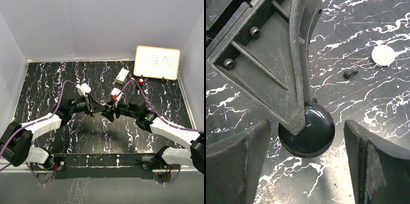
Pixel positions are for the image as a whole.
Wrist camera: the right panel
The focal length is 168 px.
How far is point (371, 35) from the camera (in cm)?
40.4
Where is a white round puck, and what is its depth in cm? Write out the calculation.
Position in the image: (383, 55)
Edges: (371, 55), (395, 55)
Span in the image = 395 - 371 = 24 px
Real span ≈ 5.2 cm
Depth = focal length × real span / span in the image = 168 × 5.2 / 24 = 36.4 cm
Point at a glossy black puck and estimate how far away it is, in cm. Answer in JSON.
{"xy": [307, 135], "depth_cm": 13.3}
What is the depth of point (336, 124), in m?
0.315
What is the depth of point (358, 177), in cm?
11.2
